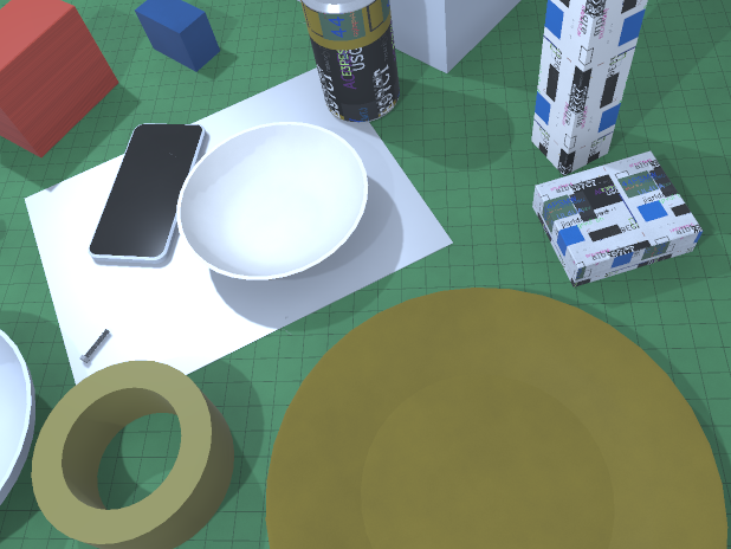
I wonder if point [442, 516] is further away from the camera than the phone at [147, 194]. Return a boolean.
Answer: false
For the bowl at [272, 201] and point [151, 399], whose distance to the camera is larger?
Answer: the bowl at [272, 201]
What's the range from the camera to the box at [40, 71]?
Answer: 59.0 centimeters
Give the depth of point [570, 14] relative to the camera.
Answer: 43.5 centimeters
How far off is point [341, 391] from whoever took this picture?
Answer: 46.2 centimeters
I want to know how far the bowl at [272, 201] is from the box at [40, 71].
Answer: 23.2 centimeters
